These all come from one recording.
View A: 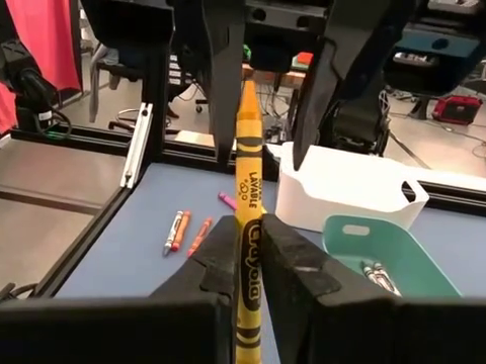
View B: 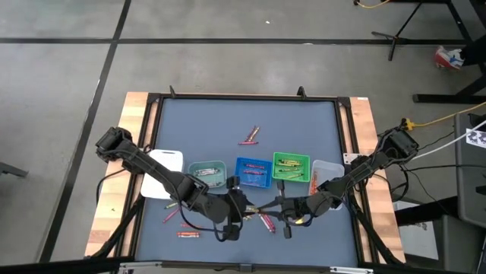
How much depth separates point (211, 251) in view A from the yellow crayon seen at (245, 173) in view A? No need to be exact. approx. 2 centimetres
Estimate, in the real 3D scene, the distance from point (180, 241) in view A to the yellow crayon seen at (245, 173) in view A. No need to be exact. approx. 32 centimetres
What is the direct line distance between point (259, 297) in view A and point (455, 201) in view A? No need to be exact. approx. 63 centimetres
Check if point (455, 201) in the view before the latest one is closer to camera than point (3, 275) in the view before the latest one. yes
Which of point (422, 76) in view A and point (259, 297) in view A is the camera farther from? point (422, 76) in view A
